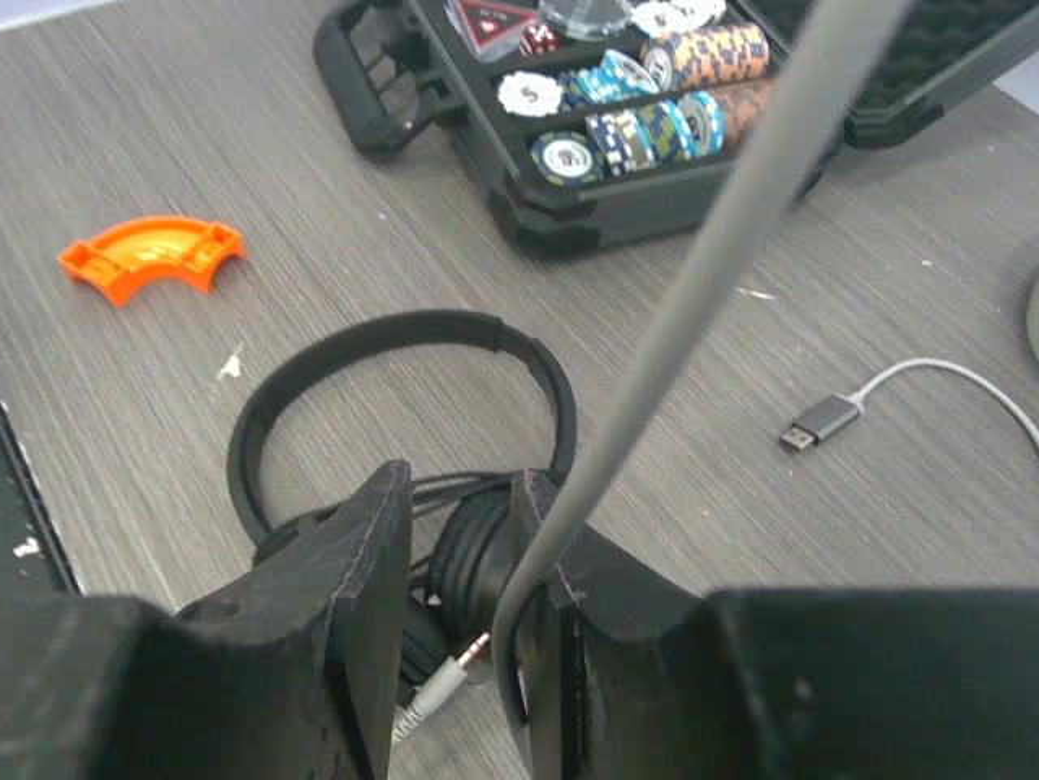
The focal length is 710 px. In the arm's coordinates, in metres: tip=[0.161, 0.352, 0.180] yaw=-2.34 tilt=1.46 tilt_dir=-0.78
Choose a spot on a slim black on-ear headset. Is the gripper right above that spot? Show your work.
Slim black on-ear headset: at (458, 577)
Where the gripper would land: (432, 631)
Offset right in the image ≈ 0.008 m
Offset up in the image ≈ 0.018 m
Image right, in the arm's axes = (cos(yaw), sin(yaw)) = (cos(-2.34), sin(-2.34)) = (-0.696, -0.718)
Image up, in the arm's axes = (-sin(yaw), cos(yaw)) = (0.718, -0.696)
Move = offset right * image right + offset up * image up = 0.008 * (-0.696, -0.718) + 0.018 * (0.718, -0.696) = (0.007, -0.018) m
Goal = tip + move = (0.161, 0.352) + (0.007, -0.018) = (0.168, 0.334) m
Distance to move = sqrt(0.007^2 + (-0.018)^2) = 0.019 m
Lined up (within 0.02 m)? 0.019 < 0.02, so yes
